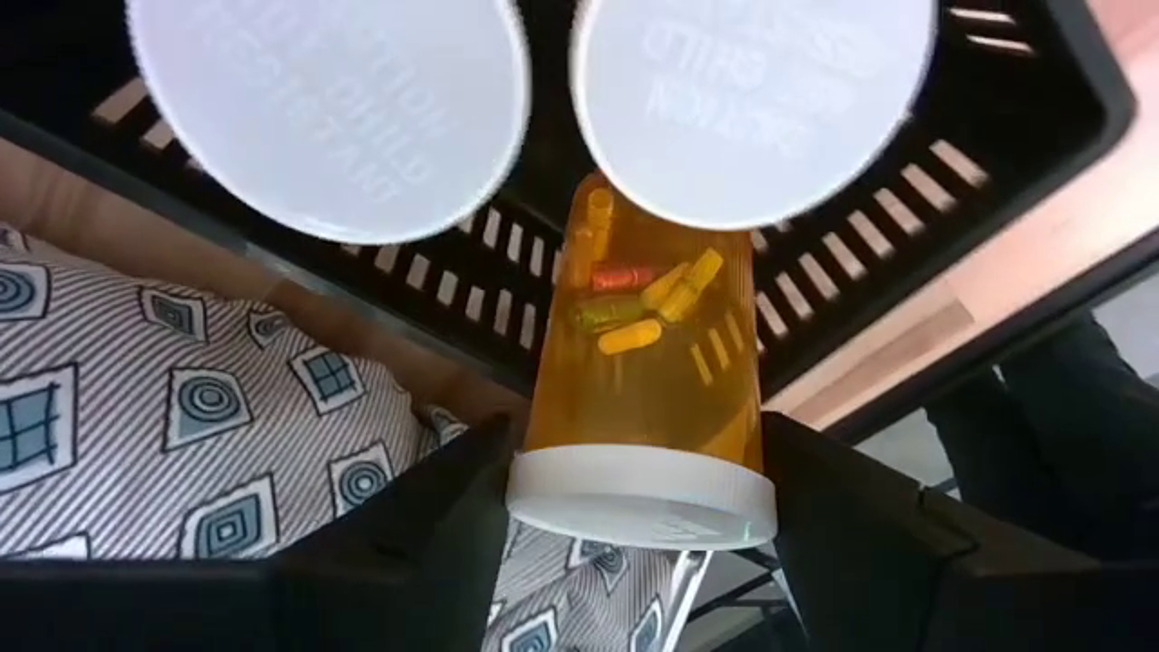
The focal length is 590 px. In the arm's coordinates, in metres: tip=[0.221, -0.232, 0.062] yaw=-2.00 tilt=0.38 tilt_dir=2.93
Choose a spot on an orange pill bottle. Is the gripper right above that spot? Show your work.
Orange pill bottle: at (647, 354)
Where the gripper would land: (638, 433)
Error right in the image ≈ 0.000 m
Error up in the image ≈ 0.025 m
Image right, in the arm's axes = (cos(yaw), sin(yaw)) = (cos(-2.00), sin(-2.00)) = (-0.416, -0.909)
Image up, in the arm's axes = (-sin(yaw), cos(yaw)) = (0.909, -0.416)
Move = error right × image right + error up × image up = 0.000 × (-0.416, -0.909) + 0.025 × (0.909, -0.416) = (0.023, -0.010) m
Goal = tip + move = (0.221, -0.232) + (0.023, -0.010) = (0.244, -0.242) m
Distance to move = √(0.023² + (-0.010)²) = 0.025 m
Lined up (within 0.02 m)? 0.025 ≥ 0.02, so no
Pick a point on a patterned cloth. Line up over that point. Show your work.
Patterned cloth: at (163, 435)
Where the gripper would land: (638, 433)
Error right in the image ≈ -0.090 m
Error up in the image ≈ 0.000 m
Image right, in the arm's axes = (cos(yaw), sin(yaw)) = (cos(-2.00), sin(-2.00)) = (-0.416, -0.909)
Image up, in the arm's axes = (-sin(yaw), cos(yaw)) = (0.909, -0.416)
Move = error right × image right + error up × image up = -0.090 × (-0.416, -0.909) + 0.000 × (0.909, -0.416) = (0.037, 0.082) m
Goal = tip + move = (0.221, -0.232) + (0.037, 0.082) = (0.258, -0.150) m
Distance to move = √(0.037² + 0.082²) = 0.090 m
Lined up to begin with (within 0.02 m)? 0.090 ≥ 0.02, so no
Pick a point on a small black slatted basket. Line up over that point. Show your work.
Small black slatted basket: at (942, 163)
Where the gripper would land: (638, 433)
Error right in the image ≈ 0.061 m
Error up in the image ≈ 0.037 m
Image right, in the arm's axes = (cos(yaw), sin(yaw)) = (cos(-2.00), sin(-2.00)) = (-0.416, -0.909)
Image up, in the arm's axes = (-sin(yaw), cos(yaw)) = (0.909, -0.416)
Move = error right × image right + error up × image up = 0.061 × (-0.416, -0.909) + 0.037 × (0.909, -0.416) = (0.008, -0.071) m
Goal = tip + move = (0.221, -0.232) + (0.008, -0.071) = (0.229, -0.303) m
Distance to move = √(0.008² + (-0.071)²) = 0.071 m
Lined up to begin with (within 0.02 m)? 0.071 ≥ 0.02, so no
